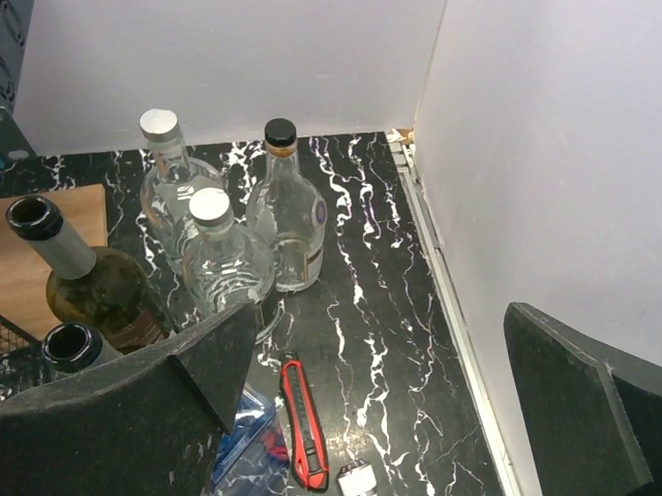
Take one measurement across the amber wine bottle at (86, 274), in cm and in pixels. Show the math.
Actual size ≈ 7.0 cm
Edges: (57, 316), (105, 247)
Apparent size = √((105 - 57)² + (316 - 247)²) = 84 px
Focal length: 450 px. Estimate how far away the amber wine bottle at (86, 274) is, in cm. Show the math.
Depth = focal length · actual size / apparent size = 450 · 7.0 / 84 = 37.5 cm
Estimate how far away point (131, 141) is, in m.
0.682
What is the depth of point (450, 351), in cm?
59.3
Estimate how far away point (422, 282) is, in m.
0.641
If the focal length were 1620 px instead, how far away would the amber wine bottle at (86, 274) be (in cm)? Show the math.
Depth = focal length · actual size / apparent size = 1620 · 7.0 / 84 = 135.0 cm
